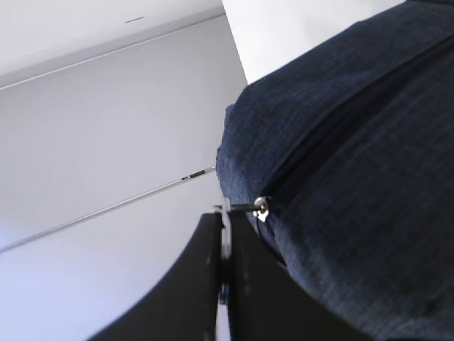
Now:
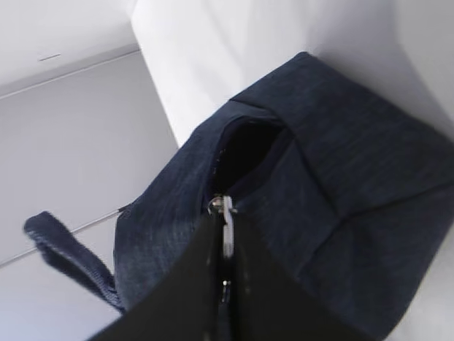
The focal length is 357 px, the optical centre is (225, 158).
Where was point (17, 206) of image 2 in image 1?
[97, 165]
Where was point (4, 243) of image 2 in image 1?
[85, 199]
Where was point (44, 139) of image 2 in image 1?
[123, 103]
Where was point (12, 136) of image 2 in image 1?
[95, 99]
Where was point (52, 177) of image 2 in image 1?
[130, 140]
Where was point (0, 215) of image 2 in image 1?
[82, 173]
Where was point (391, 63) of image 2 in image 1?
out of view
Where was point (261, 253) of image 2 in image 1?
on the gripper
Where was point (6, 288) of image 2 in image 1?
[85, 240]
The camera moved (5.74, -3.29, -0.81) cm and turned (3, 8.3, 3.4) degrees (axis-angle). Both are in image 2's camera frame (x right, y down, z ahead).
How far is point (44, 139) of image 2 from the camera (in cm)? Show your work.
Match in image 1: (123, 103)
Lens distortion: small
Corrected for the turn = (123, 103) rotated by (-3, -8.3, -3.4) degrees = (62, 128)
Parallax in x = 62 − 44 = 18 px
Pixels from centre = 62 − 225 = -163 px
Depth = (focal length × move right − pixels from centre × move ahead) / parallax = (357 × 5.74 − (-163) × (-0.81)) / 18 = (2049.18 − 132.03) / 18 = 1917.15 / 18 = 106.5 cm
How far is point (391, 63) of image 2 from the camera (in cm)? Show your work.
Match in image 1: out of view, so can't triangulate
Depth by eye ≈ 19.7 cm
